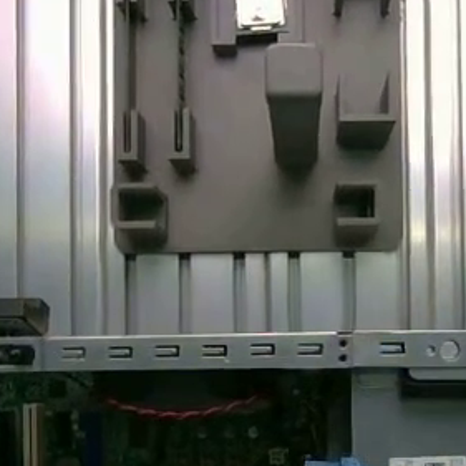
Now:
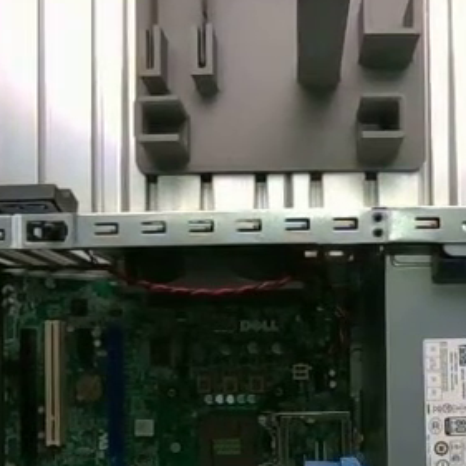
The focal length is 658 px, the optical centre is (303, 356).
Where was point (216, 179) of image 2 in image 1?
[194, 258]
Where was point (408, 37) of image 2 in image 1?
[384, 123]
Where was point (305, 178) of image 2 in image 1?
[284, 256]
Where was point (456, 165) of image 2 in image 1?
[434, 242]
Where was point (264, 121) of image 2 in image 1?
[242, 201]
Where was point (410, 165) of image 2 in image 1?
[387, 245]
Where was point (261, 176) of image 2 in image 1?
[239, 255]
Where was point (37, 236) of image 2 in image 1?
[4, 359]
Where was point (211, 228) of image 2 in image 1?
[176, 352]
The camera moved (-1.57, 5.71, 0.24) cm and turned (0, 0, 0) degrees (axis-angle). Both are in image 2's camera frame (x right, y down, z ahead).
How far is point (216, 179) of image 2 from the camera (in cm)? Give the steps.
In image 1: (194, 258)
Lens distortion: small
With the camera's turn undone = (194, 258) rotated by (0, 0, 0) degrees = (194, 258)
Parallax in y = 258 - 179 = 79 px
Pixels from centre = 258 - 356 = -98 px
Depth = (focal length * move down - pixels from centre * move ahead) / parallax = (658 * 5.71 - (-98) * 0.24) / 79 = (3757.18 - (-23.52)) / 79 = 3780.7 / 79 = 47.9 cm
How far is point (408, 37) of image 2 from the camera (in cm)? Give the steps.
In image 1: (384, 123)
Lens distortion: small
With the camera's turn undone = (384, 123) rotated by (0, 0, 0) degrees = (384, 123)
Parallax in y = 123 - 37 = 86 px
Pixels from centre = 123 - 356 = -233 px
Depth = (focal length * move down - pixels from centre * move ahead) / parallax = (658 * 5.71 - (-233) * 0.24) / 86 = (3757.18 - (-55.92)) / 86 = 3813.1 / 86 = 44.3 cm
